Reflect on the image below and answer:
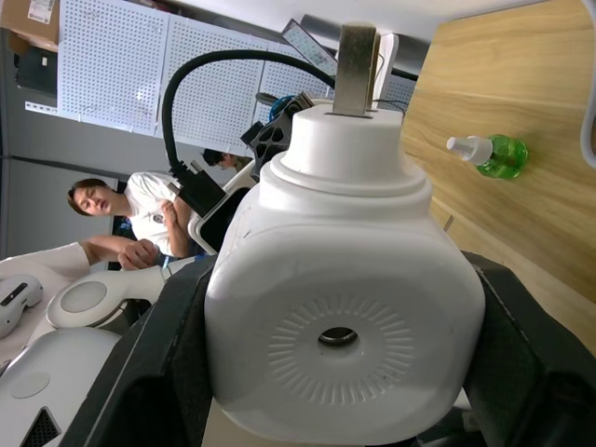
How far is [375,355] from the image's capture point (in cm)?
7.6

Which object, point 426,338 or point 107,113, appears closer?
point 426,338

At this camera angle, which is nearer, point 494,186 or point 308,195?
point 308,195

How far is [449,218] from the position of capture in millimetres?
495

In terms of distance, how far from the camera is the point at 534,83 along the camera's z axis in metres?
0.385

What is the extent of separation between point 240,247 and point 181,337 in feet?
0.062

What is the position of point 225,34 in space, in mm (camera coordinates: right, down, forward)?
(-262, -688, 1291)

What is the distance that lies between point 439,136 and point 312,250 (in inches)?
21.83

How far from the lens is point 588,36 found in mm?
333

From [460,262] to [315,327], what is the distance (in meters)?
0.031

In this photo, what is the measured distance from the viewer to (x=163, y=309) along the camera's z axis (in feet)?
0.231

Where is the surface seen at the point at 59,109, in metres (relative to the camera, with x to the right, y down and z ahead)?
(-0.871, -0.421, 1.293)

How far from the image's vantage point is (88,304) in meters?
0.301

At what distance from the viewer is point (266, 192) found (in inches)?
2.98

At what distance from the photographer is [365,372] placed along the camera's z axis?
0.255 feet

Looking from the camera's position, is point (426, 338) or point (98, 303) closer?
point (426, 338)

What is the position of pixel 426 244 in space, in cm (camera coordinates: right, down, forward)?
(2.3, 0.4, 6.6)

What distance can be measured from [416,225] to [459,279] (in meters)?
0.013

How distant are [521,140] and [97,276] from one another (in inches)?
18.00

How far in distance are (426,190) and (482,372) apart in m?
0.039

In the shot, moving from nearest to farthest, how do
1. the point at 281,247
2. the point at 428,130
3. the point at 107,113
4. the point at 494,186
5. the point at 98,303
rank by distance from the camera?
the point at 281,247, the point at 98,303, the point at 494,186, the point at 428,130, the point at 107,113

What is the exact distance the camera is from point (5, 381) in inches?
8.26

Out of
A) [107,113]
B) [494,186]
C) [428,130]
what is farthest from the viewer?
[107,113]
